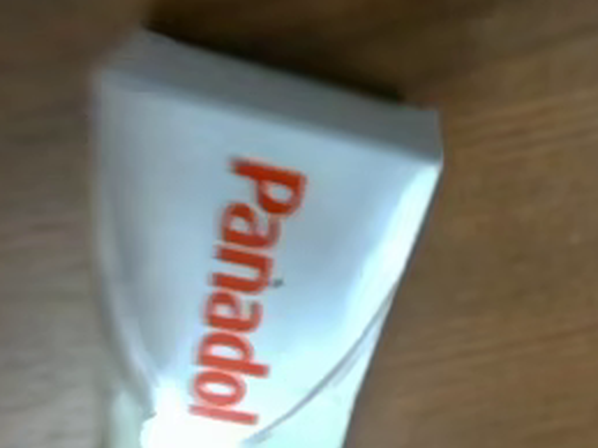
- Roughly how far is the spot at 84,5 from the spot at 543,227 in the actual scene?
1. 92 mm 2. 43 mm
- 1
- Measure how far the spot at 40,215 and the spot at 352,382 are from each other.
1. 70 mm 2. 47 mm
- 1
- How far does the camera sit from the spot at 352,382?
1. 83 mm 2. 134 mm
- 2
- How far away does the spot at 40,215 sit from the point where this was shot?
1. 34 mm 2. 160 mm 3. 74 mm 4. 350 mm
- 2
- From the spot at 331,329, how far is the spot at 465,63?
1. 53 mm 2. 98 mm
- 1
